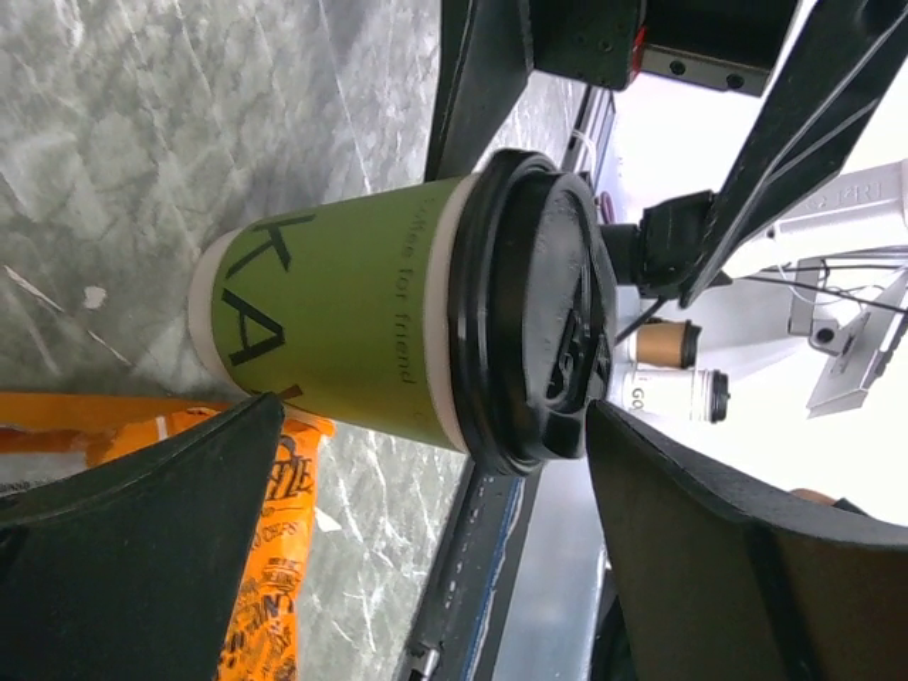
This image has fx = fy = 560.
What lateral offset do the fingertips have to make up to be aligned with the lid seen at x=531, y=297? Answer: In the left-right direction, the lid seen at x=531, y=297 is displaced from the claw by 2.4 cm right.
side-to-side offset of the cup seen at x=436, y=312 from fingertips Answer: The left-right offset of the cup seen at x=436, y=312 with respect to the end effector is 0.2 cm right.
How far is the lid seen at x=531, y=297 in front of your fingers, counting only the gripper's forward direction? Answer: Measured along the approach axis, the fingertips are short of the lid seen at x=531, y=297 by 0.7 cm.
